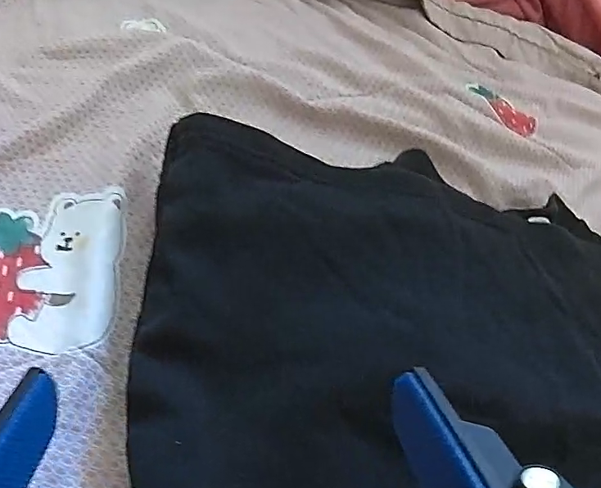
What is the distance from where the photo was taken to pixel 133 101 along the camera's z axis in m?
0.281

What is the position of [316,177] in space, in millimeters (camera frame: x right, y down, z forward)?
(8, -33, 251)

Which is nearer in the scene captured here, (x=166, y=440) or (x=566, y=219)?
(x=166, y=440)

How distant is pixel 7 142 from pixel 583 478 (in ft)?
1.115

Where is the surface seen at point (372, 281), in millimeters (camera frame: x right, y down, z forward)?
(32, 16, 220)

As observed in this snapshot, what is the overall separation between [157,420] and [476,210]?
0.679ft

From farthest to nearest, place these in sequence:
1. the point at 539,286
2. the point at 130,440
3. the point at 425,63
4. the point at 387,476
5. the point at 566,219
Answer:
the point at 425,63, the point at 566,219, the point at 539,286, the point at 387,476, the point at 130,440

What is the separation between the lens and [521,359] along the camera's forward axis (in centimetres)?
22.7

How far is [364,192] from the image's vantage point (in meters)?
0.253

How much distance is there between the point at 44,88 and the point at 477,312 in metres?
0.274

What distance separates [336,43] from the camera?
39.5 cm

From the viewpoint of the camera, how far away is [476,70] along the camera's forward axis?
455mm

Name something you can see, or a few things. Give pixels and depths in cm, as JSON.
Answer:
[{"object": "black garment", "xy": [354, 300], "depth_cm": 21.1}]

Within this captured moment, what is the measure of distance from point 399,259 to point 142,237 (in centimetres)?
12.1

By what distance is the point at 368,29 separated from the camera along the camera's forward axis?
0.420 metres

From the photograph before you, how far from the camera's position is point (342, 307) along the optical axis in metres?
0.207

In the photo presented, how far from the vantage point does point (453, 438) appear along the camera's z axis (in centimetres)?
8.6

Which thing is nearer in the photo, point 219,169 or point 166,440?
point 166,440
